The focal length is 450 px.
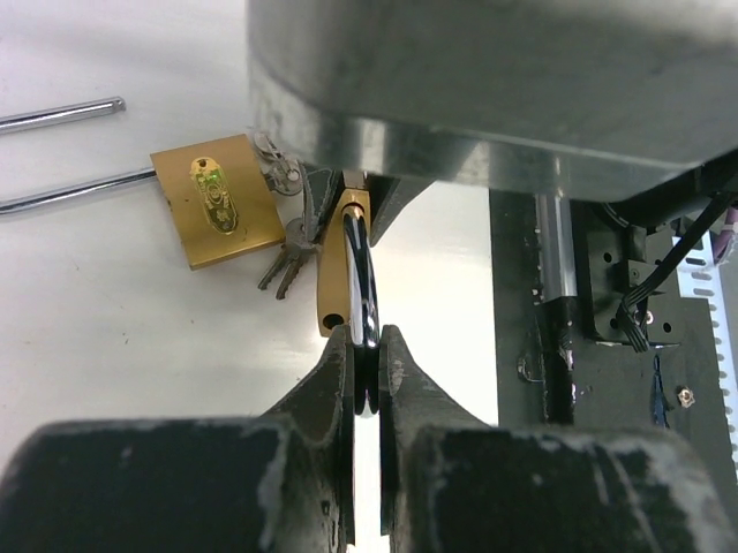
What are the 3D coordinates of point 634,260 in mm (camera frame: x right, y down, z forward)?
(155, -9, 268)

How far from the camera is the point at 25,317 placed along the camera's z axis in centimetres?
18.5

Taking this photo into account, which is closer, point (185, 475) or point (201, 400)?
point (185, 475)

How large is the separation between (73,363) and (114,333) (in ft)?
0.063

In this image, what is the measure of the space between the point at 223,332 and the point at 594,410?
205mm

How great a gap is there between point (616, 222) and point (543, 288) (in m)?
0.057

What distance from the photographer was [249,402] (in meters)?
0.203

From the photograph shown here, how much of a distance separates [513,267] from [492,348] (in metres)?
0.061

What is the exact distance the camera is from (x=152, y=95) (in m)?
0.222

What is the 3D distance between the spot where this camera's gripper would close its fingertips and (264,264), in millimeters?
90

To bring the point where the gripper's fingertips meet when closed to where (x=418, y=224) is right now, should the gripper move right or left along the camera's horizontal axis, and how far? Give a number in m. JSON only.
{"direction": "right", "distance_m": 0.025}

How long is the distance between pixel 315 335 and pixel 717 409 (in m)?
0.251

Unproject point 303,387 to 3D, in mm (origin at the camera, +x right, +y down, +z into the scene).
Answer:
(-15, 23, 93)

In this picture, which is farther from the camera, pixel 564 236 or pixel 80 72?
pixel 564 236

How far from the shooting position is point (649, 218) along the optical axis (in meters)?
0.256

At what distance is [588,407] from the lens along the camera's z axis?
252mm

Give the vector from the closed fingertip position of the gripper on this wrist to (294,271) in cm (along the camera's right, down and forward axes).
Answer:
(-3.7, -2.1, 7.1)

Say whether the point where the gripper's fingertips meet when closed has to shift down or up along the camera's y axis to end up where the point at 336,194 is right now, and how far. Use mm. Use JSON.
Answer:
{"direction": "up", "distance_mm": 47}

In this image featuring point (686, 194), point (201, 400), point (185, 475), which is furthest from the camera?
point (686, 194)

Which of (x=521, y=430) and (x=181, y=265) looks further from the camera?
(x=181, y=265)

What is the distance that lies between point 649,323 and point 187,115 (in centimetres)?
28.2

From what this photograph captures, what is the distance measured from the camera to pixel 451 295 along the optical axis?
0.805ft

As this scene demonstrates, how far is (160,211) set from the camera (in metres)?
0.210

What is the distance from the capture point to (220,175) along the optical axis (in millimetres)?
207

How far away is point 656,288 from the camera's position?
0.878ft

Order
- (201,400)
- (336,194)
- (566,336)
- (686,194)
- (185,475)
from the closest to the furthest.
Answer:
(185,475) < (336,194) < (201,400) < (686,194) < (566,336)

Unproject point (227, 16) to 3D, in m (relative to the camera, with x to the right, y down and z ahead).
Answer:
(-0.081, -0.142, 0.244)
